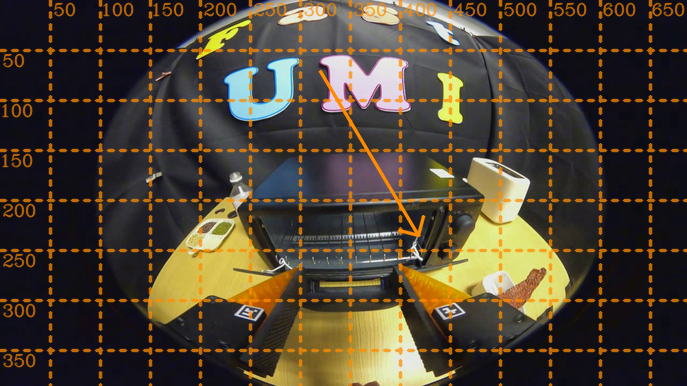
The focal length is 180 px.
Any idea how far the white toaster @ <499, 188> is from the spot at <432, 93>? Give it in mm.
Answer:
529 mm
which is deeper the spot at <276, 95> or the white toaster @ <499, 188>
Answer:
The spot at <276, 95>
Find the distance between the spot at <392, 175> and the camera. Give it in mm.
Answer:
249 mm
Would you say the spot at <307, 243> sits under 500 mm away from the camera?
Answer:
Yep
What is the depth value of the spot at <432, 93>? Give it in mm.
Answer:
554 mm
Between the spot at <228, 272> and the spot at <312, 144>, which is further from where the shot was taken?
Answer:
The spot at <312, 144>
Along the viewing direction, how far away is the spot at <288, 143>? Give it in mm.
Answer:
629 mm
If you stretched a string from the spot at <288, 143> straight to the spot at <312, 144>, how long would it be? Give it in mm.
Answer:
97 mm
